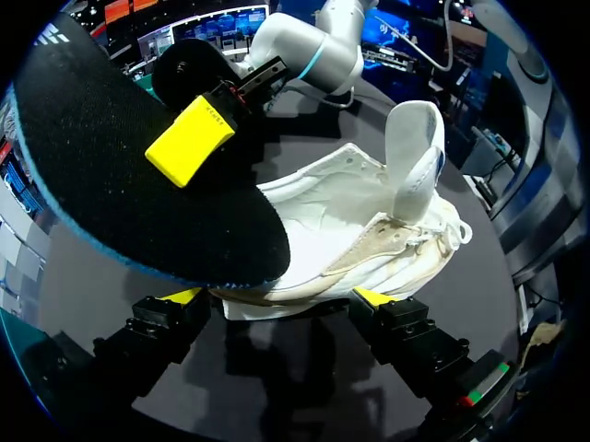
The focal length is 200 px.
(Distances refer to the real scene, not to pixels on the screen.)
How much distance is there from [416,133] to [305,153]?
0.230 meters

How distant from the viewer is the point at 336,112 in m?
0.402

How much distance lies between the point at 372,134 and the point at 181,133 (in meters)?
0.386

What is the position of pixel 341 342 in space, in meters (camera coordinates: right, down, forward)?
(0.049, 0.114, 0.152)

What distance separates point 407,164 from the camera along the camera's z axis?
0.345 ft

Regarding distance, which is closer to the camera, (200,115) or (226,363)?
(200,115)

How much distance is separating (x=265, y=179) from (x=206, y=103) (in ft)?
0.647

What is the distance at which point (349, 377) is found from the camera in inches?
5.14

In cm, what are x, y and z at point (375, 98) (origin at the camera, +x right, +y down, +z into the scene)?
(28.0, -39.3, 49.6)

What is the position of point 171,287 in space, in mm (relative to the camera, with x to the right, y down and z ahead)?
(-129, 74, 176)

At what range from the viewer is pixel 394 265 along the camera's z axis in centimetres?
12.7

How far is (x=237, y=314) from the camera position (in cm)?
16.1

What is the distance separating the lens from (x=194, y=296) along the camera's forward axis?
0.083m

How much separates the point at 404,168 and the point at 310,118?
12.88 inches

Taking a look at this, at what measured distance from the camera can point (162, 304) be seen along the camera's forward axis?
6.1 cm

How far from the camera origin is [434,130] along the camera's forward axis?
66 millimetres

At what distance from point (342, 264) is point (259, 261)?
0.045m

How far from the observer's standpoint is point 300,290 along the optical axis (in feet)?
0.345

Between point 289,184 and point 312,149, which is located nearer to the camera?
point 289,184

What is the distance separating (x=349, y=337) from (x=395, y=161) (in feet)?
0.514

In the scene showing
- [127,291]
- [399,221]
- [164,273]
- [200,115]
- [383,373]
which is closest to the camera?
[164,273]

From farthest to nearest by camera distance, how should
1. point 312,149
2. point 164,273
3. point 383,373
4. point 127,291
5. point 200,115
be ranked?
point 312,149 → point 127,291 → point 383,373 → point 200,115 → point 164,273

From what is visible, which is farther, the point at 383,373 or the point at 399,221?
the point at 383,373
